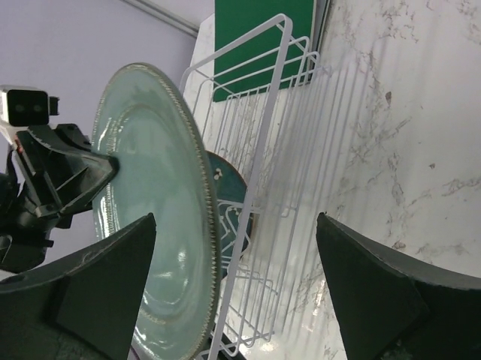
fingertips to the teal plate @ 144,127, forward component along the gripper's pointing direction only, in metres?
0.091
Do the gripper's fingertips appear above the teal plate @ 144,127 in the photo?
no
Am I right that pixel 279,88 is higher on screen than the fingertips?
yes
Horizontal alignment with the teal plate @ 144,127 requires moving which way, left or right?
left
